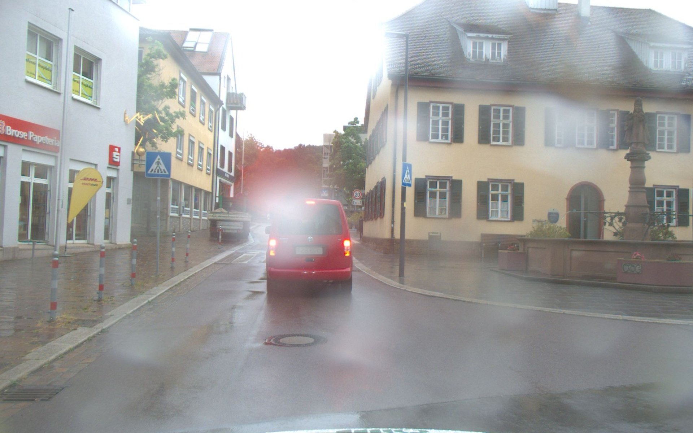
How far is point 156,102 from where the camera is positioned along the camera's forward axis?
26.9 m

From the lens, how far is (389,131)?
82.1 feet

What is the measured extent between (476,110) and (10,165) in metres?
17.3

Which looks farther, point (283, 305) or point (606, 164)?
point (606, 164)

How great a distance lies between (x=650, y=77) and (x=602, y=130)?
3.15 metres

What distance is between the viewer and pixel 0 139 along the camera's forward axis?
1550 centimetres

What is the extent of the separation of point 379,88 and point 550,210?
10.7 metres

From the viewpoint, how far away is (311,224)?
11183mm

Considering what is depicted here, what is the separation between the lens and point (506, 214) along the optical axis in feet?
81.5

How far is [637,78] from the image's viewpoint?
2540cm

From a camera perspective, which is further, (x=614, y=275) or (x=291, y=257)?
(x=614, y=275)

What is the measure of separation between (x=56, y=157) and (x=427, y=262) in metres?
14.2

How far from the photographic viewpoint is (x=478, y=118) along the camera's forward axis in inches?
975

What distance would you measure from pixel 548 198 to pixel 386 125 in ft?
24.6

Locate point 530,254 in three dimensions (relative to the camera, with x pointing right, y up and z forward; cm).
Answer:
(513, -115, 1674)

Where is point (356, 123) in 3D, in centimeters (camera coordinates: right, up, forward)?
(34, 616, 4215)

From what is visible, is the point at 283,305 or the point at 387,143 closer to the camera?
the point at 283,305

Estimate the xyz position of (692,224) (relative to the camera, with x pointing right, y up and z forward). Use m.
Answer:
(14.69, -0.47, 25.13)

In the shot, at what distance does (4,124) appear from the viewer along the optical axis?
15.6 m

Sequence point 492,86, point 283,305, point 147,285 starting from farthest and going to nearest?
point 492,86
point 147,285
point 283,305

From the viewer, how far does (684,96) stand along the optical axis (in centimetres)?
2492

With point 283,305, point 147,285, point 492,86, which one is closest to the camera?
point 283,305

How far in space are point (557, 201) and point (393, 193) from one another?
22.8 ft
